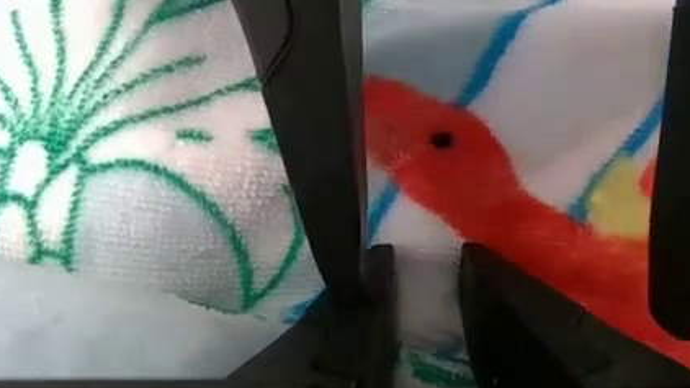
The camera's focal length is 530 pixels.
| range to pixel x=537, y=326 | 6.8cm |
| range to pixel x=610, y=344 | 6.3cm |
| range to pixel x=229, y=210 | 10.9cm |
| range to pixel x=94, y=59 | 12.0cm |
